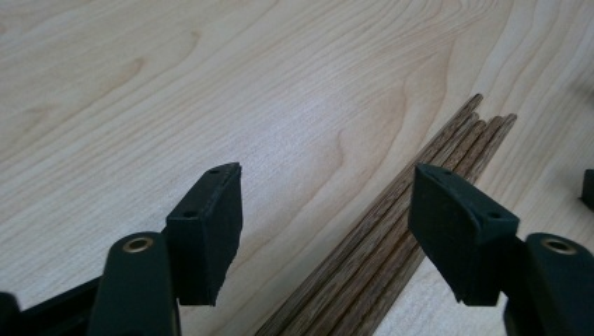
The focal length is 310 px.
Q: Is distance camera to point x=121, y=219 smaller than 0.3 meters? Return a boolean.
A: True
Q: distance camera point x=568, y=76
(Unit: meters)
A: 0.192 meters, roughly.
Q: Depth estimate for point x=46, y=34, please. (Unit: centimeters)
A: Close to 15.4 centimeters.
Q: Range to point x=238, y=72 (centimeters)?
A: Around 15.9 centimeters.
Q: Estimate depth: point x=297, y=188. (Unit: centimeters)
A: Point x=297, y=188 sits about 13.6 centimeters away.
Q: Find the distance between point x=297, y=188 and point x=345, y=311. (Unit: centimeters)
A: Around 5.3 centimeters, point to point.
